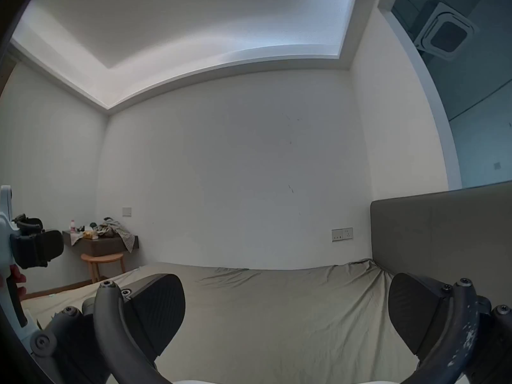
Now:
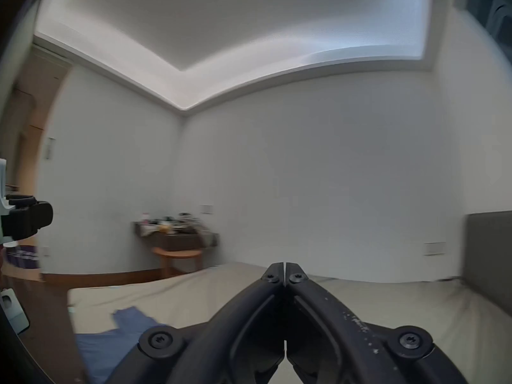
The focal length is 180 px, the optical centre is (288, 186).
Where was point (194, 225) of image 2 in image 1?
[116, 229]
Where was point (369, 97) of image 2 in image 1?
[280, 96]
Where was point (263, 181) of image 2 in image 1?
[176, 180]
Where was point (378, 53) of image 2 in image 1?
[296, 54]
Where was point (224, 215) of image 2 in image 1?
[144, 216]
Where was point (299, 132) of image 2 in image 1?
[210, 131]
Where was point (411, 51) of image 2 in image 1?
[331, 50]
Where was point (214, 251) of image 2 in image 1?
[136, 253]
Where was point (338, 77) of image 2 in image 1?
[252, 77]
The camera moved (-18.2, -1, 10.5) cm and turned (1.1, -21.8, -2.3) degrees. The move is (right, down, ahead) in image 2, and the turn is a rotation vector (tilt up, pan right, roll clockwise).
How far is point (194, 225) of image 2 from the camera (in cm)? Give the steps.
Same point in image 1: (116, 229)
Lens distortion: too large to triangulate
Estimated depth: about 166.4 cm
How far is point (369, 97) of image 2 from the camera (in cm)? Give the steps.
Same point in image 1: (280, 96)
Lens distortion: too large to triangulate
Estimated depth: about 139.3 cm
